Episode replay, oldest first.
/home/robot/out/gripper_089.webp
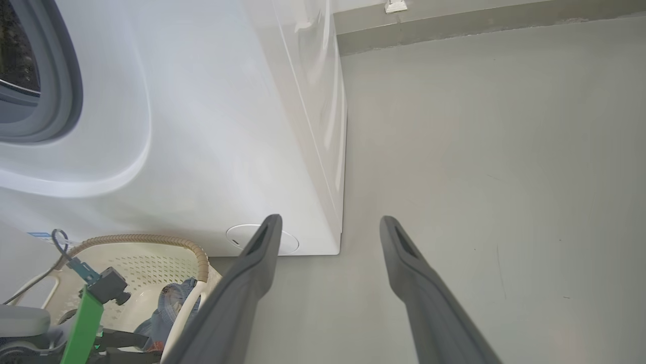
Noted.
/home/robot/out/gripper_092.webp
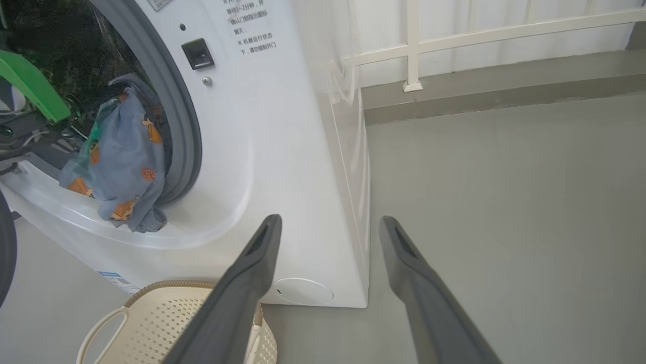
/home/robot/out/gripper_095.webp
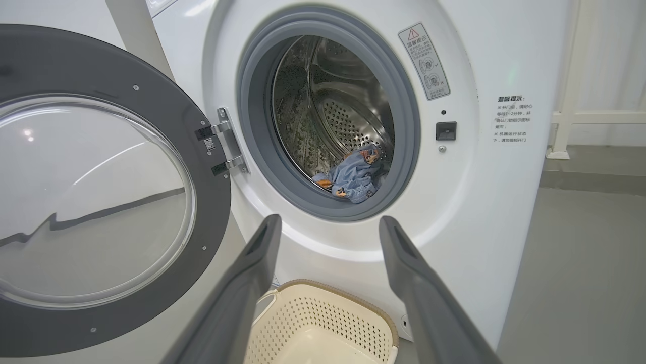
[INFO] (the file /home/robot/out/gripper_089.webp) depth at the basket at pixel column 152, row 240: 31.1 centimeters.
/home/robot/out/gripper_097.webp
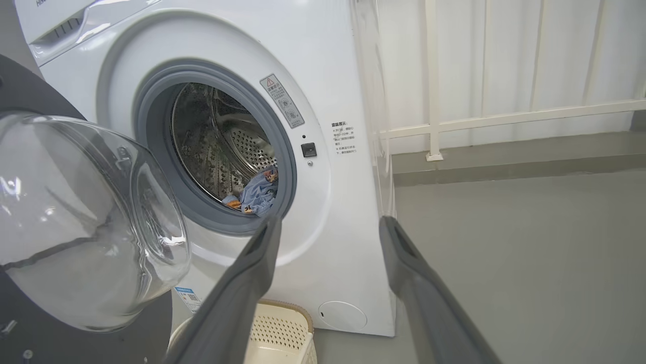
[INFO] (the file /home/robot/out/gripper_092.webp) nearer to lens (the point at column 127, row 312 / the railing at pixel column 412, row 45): The point at column 127, row 312.
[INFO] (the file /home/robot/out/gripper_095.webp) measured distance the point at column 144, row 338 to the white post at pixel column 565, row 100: 139.7 centimeters.
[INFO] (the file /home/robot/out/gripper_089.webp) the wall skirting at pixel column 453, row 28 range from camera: 72.7 centimeters.
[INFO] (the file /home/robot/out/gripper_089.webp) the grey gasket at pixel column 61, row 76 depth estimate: 18.3 centimeters.
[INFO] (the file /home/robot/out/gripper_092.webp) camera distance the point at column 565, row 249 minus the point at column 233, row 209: 11.6 centimeters.
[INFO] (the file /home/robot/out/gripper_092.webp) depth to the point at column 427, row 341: 5.6 centimeters.
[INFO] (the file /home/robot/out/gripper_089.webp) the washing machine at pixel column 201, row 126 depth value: 18.9 centimeters.
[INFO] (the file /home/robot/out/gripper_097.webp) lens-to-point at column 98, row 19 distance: 34.7 centimeters.
